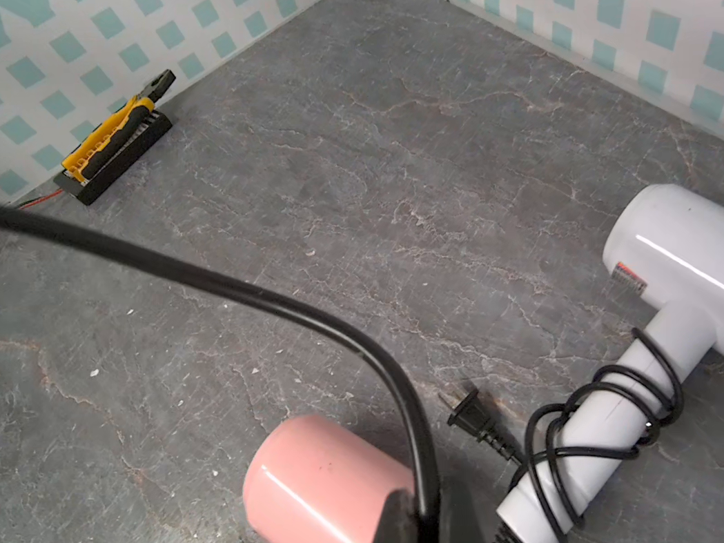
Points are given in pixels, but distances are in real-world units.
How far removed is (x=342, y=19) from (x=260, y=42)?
126 millimetres

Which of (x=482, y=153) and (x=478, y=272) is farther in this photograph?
(x=482, y=153)

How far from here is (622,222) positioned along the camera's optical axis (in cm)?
29.0

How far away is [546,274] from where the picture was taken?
14.00 inches

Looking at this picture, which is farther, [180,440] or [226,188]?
[226,188]

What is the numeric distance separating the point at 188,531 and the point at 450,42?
528 mm

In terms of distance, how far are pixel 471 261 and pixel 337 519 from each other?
0.706 ft

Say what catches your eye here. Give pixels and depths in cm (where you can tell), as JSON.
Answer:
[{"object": "white hair dryer", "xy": [698, 270], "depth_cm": 25.3}, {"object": "pink hair dryer", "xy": [317, 508], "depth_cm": 25.8}, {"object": "black cord", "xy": [194, 280]}]

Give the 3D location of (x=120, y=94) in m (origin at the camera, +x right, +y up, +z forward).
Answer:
(-0.350, 0.244, 0.731)

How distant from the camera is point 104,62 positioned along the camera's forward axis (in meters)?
0.698

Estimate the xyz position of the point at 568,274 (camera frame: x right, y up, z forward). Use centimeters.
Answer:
(16.4, -0.2, 34.9)

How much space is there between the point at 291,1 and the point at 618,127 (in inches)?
22.84

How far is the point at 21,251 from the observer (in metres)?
0.602

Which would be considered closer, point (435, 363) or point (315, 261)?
point (435, 363)

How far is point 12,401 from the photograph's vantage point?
1.571 ft

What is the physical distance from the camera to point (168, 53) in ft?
2.392

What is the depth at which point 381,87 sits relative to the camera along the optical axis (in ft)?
1.798

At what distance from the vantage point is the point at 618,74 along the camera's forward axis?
464mm
